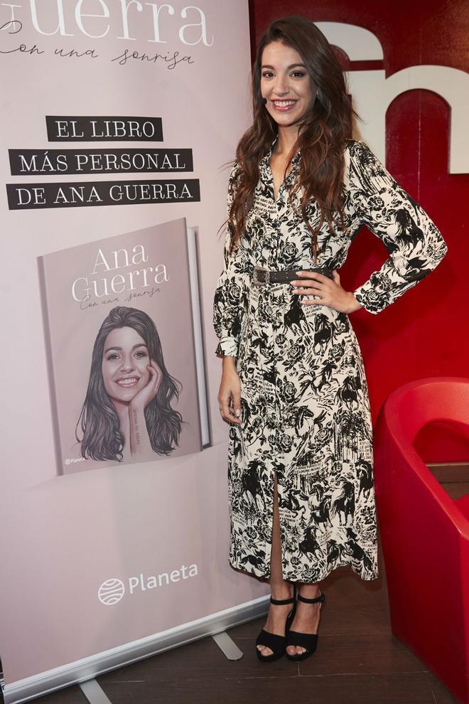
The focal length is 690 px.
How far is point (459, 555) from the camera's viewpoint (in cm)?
177

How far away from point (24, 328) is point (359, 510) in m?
1.13

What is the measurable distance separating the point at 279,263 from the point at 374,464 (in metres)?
0.72

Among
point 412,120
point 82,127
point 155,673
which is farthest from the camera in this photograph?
point 412,120

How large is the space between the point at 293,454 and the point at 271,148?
0.93 m

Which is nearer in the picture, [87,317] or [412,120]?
[87,317]

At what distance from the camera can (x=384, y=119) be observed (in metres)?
3.06

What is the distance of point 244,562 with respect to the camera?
2.26 meters

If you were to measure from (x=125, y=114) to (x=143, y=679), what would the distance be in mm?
1731

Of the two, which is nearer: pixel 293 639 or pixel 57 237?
pixel 57 237

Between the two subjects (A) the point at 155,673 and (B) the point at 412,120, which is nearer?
(A) the point at 155,673

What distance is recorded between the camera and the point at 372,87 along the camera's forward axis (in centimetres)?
300

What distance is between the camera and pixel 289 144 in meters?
2.04

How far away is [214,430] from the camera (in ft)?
7.51

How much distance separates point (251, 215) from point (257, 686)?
4.73 feet

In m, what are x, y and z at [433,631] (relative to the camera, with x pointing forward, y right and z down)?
(2.02, 0.58, 0.82)

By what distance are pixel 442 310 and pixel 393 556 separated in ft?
5.04

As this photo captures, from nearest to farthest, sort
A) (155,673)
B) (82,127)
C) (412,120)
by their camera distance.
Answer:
(82,127), (155,673), (412,120)

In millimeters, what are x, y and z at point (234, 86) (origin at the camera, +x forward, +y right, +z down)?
(2111, 1, -812)

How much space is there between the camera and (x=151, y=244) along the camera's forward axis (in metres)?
2.04

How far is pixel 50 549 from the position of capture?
205 centimetres

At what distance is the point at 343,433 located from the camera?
2.06m

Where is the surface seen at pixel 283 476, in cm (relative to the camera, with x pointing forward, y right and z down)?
(210, 15, 38)
